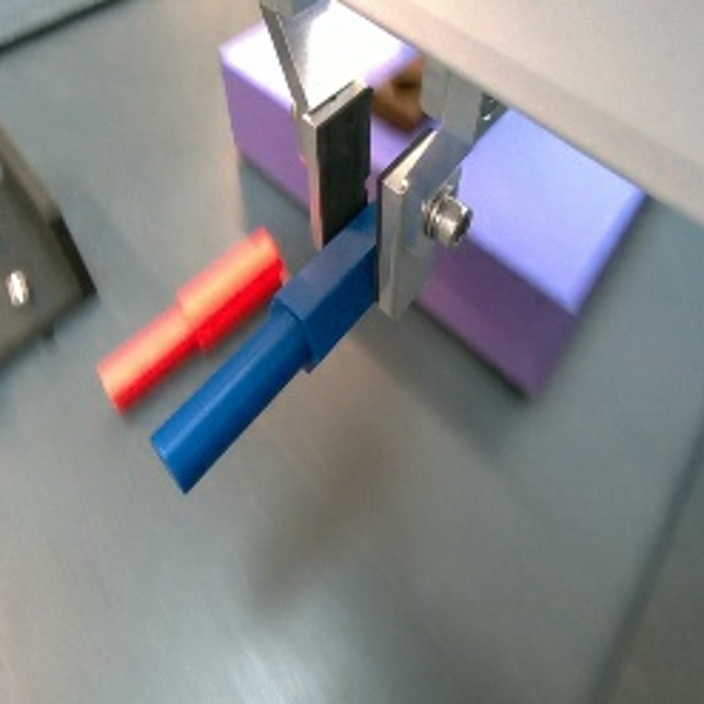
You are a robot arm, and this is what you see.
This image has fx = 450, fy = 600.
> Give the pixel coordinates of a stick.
<246, 386>
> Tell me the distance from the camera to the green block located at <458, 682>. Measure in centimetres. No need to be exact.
not in view
